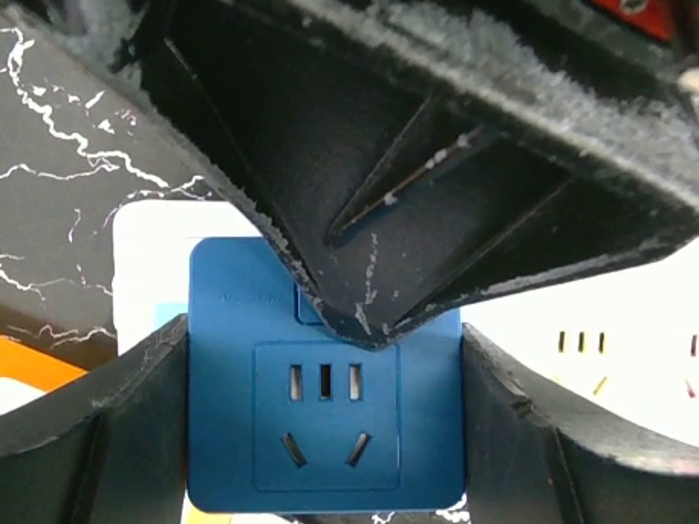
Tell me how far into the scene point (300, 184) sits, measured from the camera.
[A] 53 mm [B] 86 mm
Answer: B
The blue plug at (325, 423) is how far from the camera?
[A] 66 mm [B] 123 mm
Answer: B
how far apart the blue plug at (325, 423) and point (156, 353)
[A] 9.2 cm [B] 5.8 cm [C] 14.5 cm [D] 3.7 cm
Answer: D
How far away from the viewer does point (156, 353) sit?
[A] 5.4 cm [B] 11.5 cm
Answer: B
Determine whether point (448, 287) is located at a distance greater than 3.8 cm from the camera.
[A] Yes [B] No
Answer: A
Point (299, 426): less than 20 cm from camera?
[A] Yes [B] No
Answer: A
